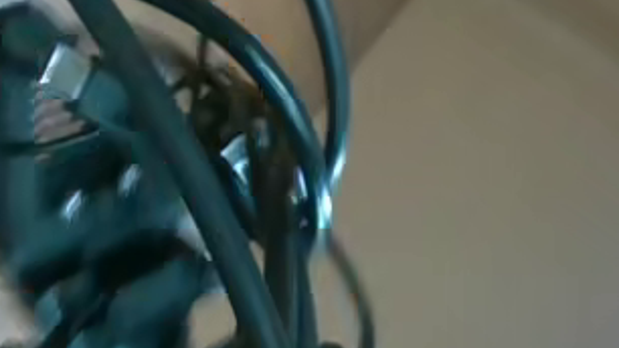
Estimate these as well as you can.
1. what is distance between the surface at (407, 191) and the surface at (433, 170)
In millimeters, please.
48 millimeters
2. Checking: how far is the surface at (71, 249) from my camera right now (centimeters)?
21.8 centimeters
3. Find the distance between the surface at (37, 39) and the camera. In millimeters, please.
202 millimeters
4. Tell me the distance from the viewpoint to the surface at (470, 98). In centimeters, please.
96.5 centimeters
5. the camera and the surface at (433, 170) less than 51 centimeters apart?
No
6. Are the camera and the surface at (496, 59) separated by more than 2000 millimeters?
No
